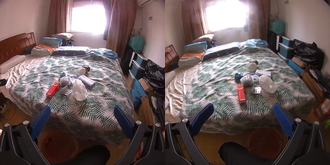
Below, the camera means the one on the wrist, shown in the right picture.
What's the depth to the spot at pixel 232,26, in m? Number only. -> 1.78
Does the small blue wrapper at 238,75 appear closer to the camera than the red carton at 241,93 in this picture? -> No.
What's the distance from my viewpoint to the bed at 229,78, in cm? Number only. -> 66
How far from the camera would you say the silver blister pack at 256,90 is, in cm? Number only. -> 53
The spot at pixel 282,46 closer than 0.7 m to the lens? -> No.
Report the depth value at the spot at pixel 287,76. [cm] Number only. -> 61
